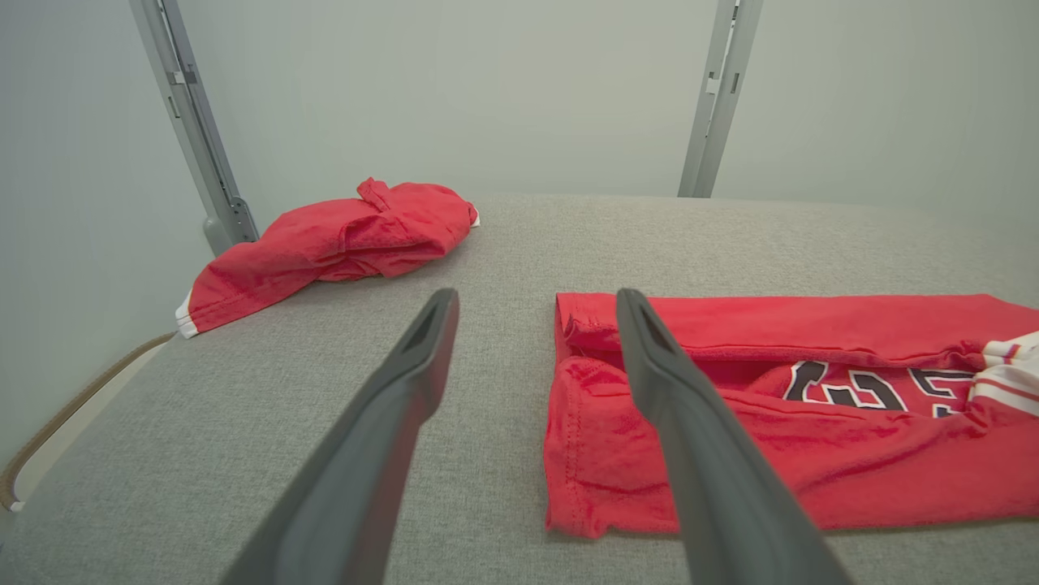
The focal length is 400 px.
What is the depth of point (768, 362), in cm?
24.5
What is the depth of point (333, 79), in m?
0.754
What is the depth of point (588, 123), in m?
0.786
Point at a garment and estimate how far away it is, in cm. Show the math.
Position in the image: (377, 234)
Edge pixels: (194, 283), (466, 202)
Span in the image = √((466 − 194)² + (283 − 202)²) = 284 px
Actual span ≈ 23.5 cm
Depth = focal length × actual span ÷ span in the image = 400 × 23.5 ÷ 284 = 33.1 cm
